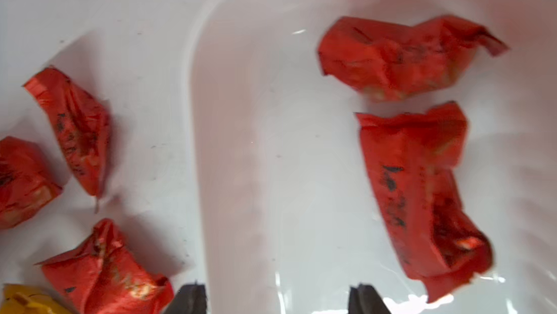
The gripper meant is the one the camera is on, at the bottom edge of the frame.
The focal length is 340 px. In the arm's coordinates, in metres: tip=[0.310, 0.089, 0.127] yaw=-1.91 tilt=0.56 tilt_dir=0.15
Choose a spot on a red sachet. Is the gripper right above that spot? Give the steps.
Red sachet: at (412, 146)
Going straight down, the gripper lands at: (342, 207)
Error right in the picture ≈ 0.039 m
Error up in the picture ≈ 0.036 m
Picture right, in the arm's axes = (cos(yaw), sin(yaw)) = (cos(-1.91), sin(-1.91)) = (-0.333, -0.943)
Picture up, in the arm's axes = (-sin(yaw), cos(yaw)) = (0.943, -0.333)
Move = error right × picture right + error up × picture up = 0.039 × (-0.333, -0.943) + 0.036 × (0.943, -0.333) = (0.021, -0.049) m
Goal = tip + move = (0.310, 0.089) + (0.021, -0.049) = (0.331, 0.040) m
Length of the move = √(0.021² + (-0.049)²) = 0.053 m
Lined up (within 0.02 m)? 0.053 ≥ 0.02, so no
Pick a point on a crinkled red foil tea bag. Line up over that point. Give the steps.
Crinkled red foil tea bag: at (119, 296)
Going straight down, the gripper lands at: (342, 207)
Error right in the picture ≈ -0.139 m
Error up in the picture ≈ -0.057 m
Picture right, in the arm's axes = (cos(yaw), sin(yaw)) = (cos(-1.91), sin(-1.91)) = (-0.333, -0.943)
Picture up, in the arm's axes = (-sin(yaw), cos(yaw)) = (0.943, -0.333)
Move = error right × picture right + error up × picture up = -0.139 × (-0.333, -0.943) + (-0.057) × (0.943, -0.333) = (-0.007, 0.150) m
Goal = tip + move = (0.310, 0.089) + (-0.007, 0.150) = (0.303, 0.239) m
Length of the move = √((-0.007)² + 0.150²) = 0.150 m
Lined up to begin with (within 0.02 m)? 0.150 ≥ 0.02, so no
